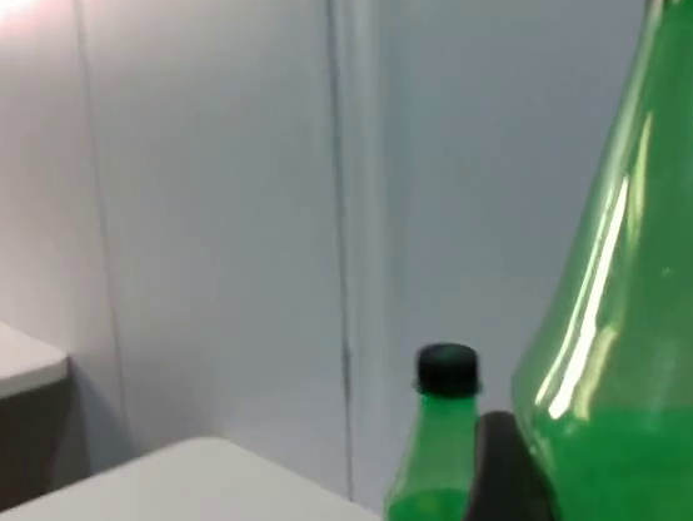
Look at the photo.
Can you measure the black cap seen at x=445, y=365 to the bottle seen at x=427, y=500?
(A) 1.1 in
(B) 2.4 in
Answer:
B
Can I get the width of the black cap?
(A) 2.2 in
(B) 1.0 in
Answer:
B
What's the camera's distance to the black cap?
(A) 13.0 in
(B) 6.3 in
(C) 9.0 in
(D) 18.8 in
Answer:
A
